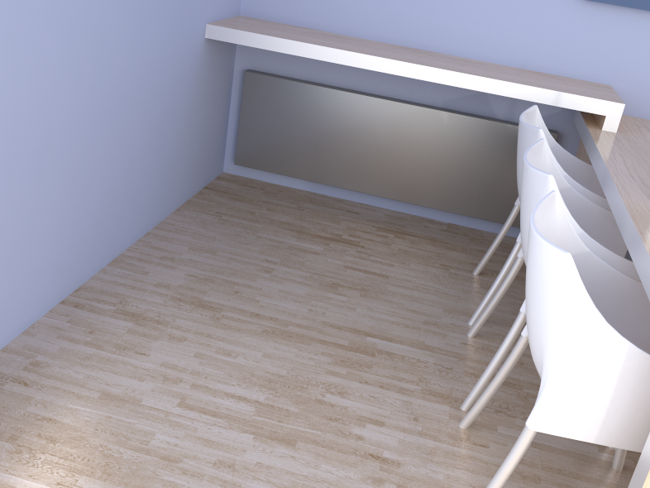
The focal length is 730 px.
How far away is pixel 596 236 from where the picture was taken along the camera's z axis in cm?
250

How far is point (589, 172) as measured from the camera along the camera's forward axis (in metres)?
2.99

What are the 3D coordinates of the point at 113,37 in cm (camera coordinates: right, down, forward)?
(-71, -70, 246)

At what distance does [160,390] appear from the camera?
85.6 inches

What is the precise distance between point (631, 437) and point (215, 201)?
240 cm

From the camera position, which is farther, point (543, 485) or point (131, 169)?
point (131, 169)

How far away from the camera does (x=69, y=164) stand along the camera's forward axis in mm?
2375

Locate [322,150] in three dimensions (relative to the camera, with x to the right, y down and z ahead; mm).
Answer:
(-15, -481, 3746)

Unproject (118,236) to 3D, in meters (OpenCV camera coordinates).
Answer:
(-0.81, -0.03, 2.87)

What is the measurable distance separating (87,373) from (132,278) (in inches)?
24.6

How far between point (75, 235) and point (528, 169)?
1.52m

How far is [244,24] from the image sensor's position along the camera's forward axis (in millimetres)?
3408

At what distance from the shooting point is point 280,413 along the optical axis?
7.12 ft

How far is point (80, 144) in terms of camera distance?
2411mm

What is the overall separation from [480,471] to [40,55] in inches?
67.3

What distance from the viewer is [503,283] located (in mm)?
2635

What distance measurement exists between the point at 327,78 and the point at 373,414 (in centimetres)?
199

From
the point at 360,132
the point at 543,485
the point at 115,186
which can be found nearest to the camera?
the point at 543,485

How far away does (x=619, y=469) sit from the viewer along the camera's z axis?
217cm

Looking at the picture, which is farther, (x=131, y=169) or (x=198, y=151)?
(x=198, y=151)

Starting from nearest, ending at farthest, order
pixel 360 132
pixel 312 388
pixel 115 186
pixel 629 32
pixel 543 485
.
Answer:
pixel 543 485 → pixel 312 388 → pixel 115 186 → pixel 629 32 → pixel 360 132

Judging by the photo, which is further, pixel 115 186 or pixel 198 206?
pixel 198 206

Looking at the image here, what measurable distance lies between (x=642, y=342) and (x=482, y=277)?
1.30m
